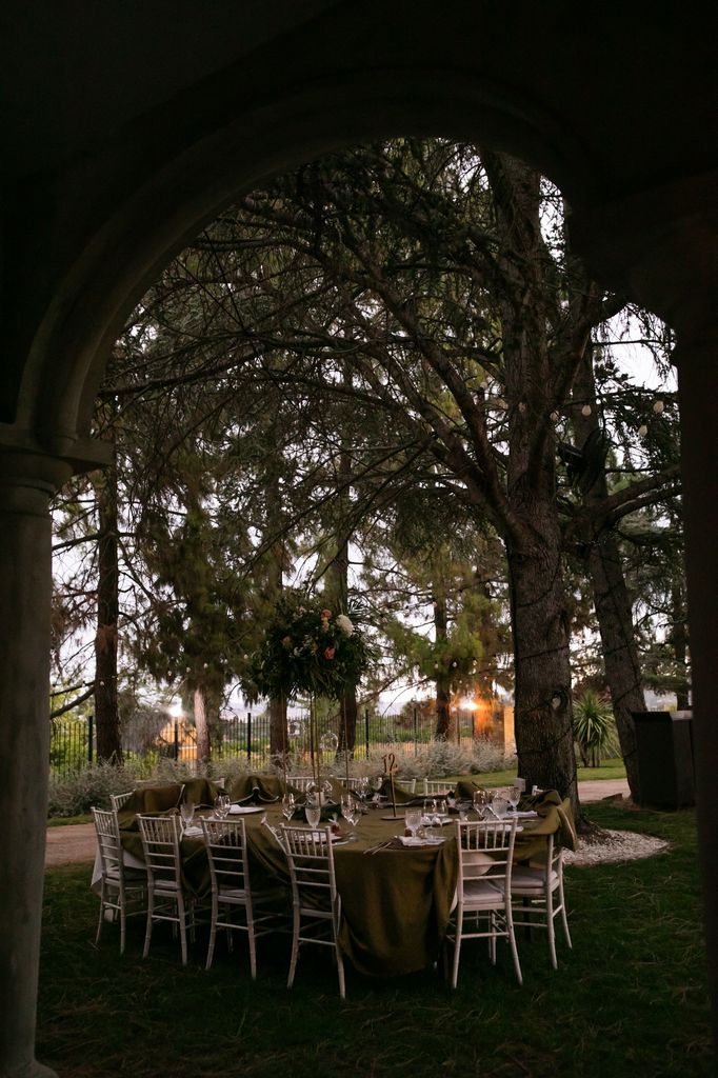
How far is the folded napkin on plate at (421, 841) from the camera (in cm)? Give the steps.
Endpoints: (397, 840), (444, 841)
Actual span ≈ 26.5 cm
Apparent span = √((444 − 397)² + (841 − 840)²) = 47 px
Focal length ≈ 930 px
Depth = focal length × actual span / apparent span = 930 × 26.5 / 47 = 524.4 cm
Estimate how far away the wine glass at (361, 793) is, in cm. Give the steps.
Endpoints: (358, 779), (365, 813)
Actual span ≈ 27.4 cm
Apparent span = √((365 − 358)² + (813 − 779)²) = 35 px
Depth = focal length × actual span / apparent span = 930 × 27.4 / 35 = 728.1 cm
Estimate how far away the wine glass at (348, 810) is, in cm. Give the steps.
Endpoints: (345, 794), (354, 826)
Actual span ≈ 22.3 cm
Apparent span = √((354 − 345)² + (826 − 794)²) = 33 px
Depth = focal length × actual span / apparent span = 930 × 22.3 / 33 = 628.5 cm
